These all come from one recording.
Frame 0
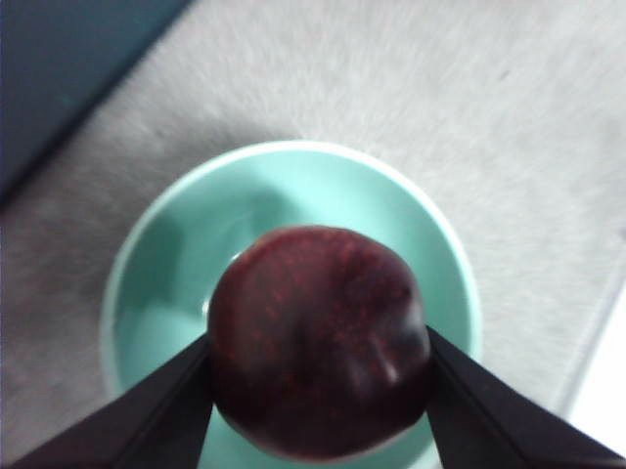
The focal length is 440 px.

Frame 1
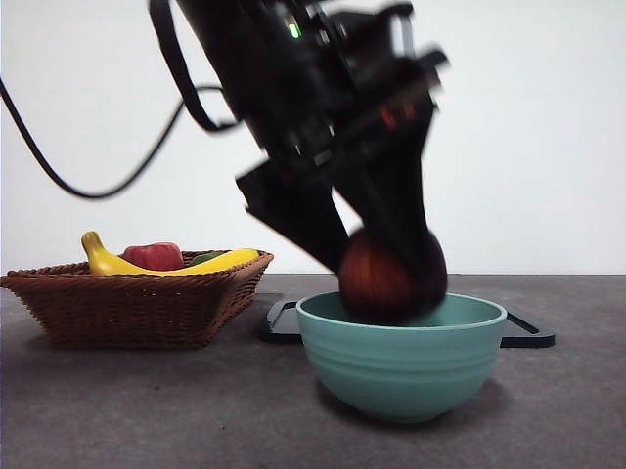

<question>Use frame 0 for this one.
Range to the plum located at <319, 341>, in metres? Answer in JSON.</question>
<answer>{"answer_m": 0.095}</answer>
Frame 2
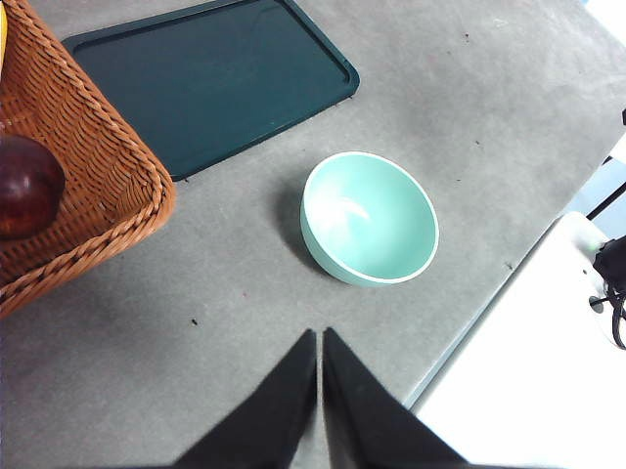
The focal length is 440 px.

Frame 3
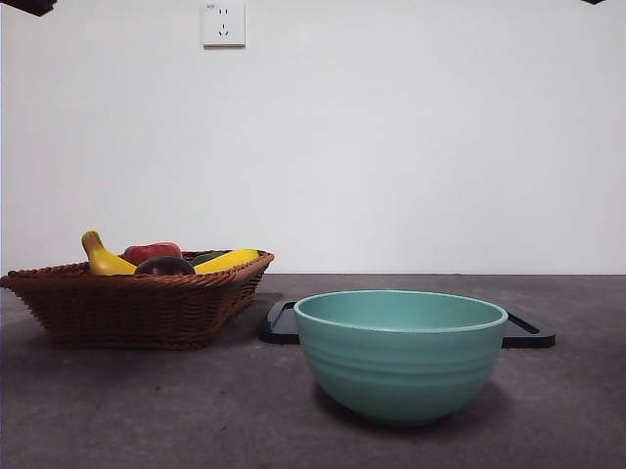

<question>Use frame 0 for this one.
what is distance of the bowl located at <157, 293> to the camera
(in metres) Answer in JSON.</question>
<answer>{"answer_m": 0.159}</answer>
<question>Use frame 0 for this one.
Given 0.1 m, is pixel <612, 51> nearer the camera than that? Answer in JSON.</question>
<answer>{"answer": false}</answer>
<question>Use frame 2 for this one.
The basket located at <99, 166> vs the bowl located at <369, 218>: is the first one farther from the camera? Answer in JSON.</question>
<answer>{"answer": false}</answer>
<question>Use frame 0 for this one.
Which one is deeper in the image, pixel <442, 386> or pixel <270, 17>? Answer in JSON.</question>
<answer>{"answer": "pixel <270, 17>"}</answer>
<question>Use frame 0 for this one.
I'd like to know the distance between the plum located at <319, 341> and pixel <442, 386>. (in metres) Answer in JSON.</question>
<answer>{"answer_m": 0.029}</answer>
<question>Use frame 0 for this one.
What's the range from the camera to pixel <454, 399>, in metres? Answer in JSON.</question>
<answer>{"answer_m": 0.091}</answer>
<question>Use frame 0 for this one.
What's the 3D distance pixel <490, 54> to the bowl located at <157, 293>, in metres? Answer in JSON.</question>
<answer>{"answer_m": 0.210}</answer>
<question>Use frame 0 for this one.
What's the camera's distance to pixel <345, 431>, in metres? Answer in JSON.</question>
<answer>{"answer_m": 0.093}</answer>
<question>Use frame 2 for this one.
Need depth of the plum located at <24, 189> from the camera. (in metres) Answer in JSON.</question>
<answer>{"answer_m": 0.266}</answer>
